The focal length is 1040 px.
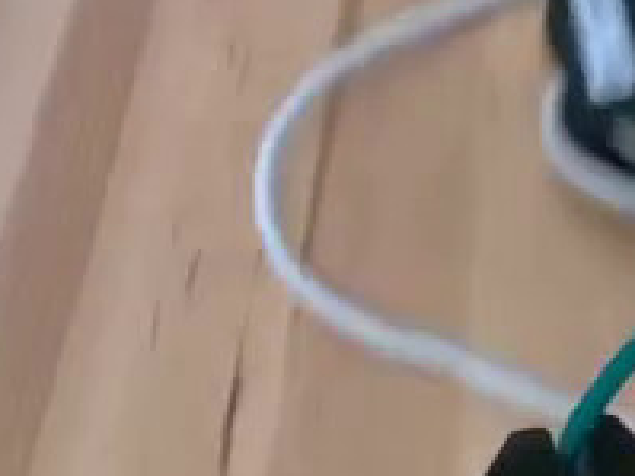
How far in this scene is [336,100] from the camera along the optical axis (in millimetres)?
275

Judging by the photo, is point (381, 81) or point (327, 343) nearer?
point (327, 343)

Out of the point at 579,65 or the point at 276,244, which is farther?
the point at 276,244

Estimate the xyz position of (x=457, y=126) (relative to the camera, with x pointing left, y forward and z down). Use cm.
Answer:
(-3.6, 25.8, -2.8)

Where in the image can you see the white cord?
(301, 276)

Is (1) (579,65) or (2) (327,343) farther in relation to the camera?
(2) (327,343)

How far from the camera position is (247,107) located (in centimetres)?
28.6

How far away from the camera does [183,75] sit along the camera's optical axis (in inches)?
11.79

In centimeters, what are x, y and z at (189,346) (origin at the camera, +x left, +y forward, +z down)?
(2.9, 25.1, 2.6)

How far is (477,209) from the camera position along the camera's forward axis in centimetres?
24.3

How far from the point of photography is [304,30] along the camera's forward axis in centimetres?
29.3

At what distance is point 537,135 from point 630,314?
54mm

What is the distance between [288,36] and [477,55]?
5.6 cm

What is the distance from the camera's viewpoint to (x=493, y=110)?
257 mm

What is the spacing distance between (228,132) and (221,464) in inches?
3.66

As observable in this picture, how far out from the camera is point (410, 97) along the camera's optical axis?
0.878 ft

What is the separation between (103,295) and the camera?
26.8 cm

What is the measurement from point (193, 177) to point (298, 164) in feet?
0.096
